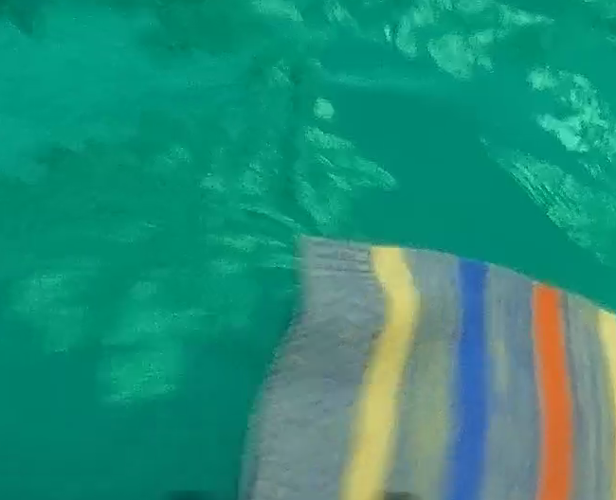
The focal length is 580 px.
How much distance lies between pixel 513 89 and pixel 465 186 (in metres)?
0.082

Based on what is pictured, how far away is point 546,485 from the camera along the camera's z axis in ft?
0.428

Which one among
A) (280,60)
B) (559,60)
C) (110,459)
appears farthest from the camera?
(559,60)

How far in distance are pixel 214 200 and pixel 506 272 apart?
0.300ft

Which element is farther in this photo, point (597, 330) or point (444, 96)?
point (444, 96)

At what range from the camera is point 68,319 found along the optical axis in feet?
0.442

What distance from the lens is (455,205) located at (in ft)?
0.616

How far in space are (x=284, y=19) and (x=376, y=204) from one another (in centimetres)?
11.2

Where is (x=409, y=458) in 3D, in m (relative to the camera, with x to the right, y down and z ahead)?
(0.025, 0.049, 0.129)

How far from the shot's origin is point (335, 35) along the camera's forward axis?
0.241 m

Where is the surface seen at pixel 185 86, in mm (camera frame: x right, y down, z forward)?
(-43, -60, 200)

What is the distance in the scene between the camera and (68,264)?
14.5cm

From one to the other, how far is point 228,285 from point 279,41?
125mm

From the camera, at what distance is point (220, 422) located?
0.415ft

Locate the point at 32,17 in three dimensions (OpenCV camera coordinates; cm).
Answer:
(-11.7, -10.6, 21.8)

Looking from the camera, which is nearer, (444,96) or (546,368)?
(546,368)

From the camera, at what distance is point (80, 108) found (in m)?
0.184

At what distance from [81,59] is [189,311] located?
12.1 cm

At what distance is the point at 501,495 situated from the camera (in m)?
0.127

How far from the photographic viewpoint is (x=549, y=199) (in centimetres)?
20.2

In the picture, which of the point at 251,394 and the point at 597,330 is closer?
the point at 251,394

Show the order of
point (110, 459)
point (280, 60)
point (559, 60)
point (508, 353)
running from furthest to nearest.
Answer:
point (559, 60)
point (280, 60)
point (508, 353)
point (110, 459)

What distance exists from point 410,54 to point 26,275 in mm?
182
